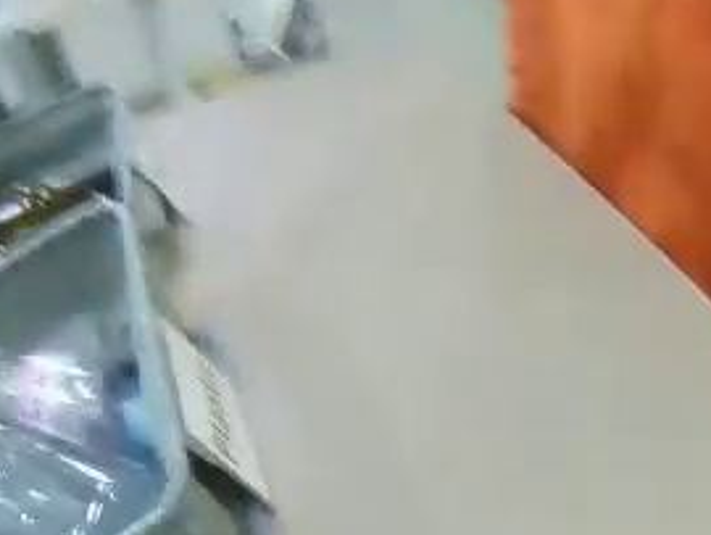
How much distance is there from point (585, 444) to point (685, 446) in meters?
0.055

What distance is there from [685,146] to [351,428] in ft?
1.108

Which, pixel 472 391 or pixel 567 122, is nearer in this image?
pixel 472 391

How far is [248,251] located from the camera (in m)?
0.739

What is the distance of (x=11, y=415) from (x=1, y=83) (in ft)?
8.094

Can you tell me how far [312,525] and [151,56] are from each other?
9.669ft

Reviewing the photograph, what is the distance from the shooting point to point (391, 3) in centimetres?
415.3

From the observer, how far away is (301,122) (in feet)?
2.996

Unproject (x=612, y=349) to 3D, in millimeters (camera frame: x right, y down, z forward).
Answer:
(154, 48, 552)

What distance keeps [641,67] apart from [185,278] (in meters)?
0.381

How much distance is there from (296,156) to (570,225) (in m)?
0.284

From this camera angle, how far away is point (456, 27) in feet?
12.234

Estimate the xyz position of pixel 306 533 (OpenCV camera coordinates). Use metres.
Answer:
(-0.028, 0.140, 0.492)

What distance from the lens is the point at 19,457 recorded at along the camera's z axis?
562 mm

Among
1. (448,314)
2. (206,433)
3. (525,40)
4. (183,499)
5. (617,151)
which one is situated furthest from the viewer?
(525,40)

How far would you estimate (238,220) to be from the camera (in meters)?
0.784

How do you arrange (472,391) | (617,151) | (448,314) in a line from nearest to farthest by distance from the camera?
(472,391) < (448,314) < (617,151)

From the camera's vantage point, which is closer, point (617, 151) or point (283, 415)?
point (283, 415)

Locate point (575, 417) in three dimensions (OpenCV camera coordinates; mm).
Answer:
(122, 83, 512)

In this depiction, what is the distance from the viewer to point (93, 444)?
1.852ft

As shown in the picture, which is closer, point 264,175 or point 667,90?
point 667,90

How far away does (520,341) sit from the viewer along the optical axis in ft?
1.893

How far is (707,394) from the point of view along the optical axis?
0.503 metres
